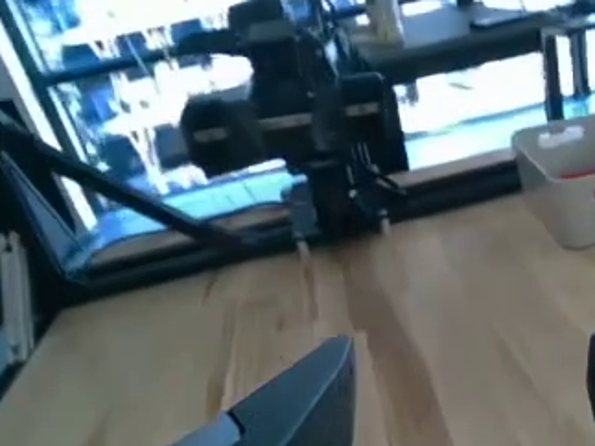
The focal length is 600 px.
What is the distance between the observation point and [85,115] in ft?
10.900

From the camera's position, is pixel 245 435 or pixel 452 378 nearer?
pixel 245 435

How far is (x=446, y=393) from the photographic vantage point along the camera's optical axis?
443 millimetres

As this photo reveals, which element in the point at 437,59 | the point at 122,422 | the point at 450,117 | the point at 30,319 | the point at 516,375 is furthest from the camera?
the point at 450,117

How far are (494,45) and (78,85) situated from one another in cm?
267.2

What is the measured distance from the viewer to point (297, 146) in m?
0.576

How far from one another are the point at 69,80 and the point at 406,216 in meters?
2.881

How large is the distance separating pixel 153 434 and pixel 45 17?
3167mm

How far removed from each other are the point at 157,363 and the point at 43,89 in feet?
9.781

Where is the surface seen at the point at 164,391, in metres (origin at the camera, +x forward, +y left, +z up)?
(0.560, 0.115, -0.152)

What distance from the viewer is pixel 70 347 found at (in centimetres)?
68.9

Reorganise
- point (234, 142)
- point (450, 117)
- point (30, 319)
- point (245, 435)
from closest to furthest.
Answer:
point (245, 435)
point (234, 142)
point (30, 319)
point (450, 117)

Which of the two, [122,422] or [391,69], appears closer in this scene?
[122,422]

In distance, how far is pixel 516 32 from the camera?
1012 millimetres

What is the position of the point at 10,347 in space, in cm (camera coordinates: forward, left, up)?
(70.0, 29.9, -13.4)

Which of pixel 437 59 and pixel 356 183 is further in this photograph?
pixel 437 59

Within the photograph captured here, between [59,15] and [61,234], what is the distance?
2.790 meters

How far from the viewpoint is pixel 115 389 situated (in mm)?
588

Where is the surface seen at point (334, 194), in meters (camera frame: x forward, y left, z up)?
(0.736, -0.047, 0.034)

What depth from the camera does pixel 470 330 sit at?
1.655 ft

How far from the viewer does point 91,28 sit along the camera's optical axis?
10.724 ft

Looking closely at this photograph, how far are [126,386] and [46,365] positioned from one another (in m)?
0.123

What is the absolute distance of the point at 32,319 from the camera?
2.424ft
